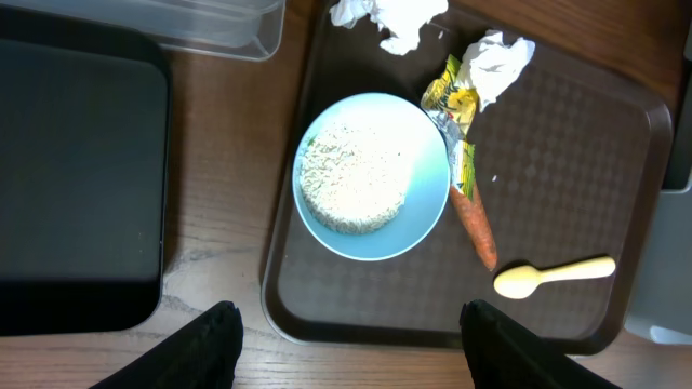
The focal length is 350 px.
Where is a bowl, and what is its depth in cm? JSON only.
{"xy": [381, 108], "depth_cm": 25.9}
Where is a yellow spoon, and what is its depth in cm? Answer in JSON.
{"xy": [517, 281], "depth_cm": 34.8}
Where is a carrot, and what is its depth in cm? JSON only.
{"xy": [469, 206], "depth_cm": 30.3}
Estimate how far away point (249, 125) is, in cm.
26.7
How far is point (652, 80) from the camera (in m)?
0.385
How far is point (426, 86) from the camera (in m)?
0.303
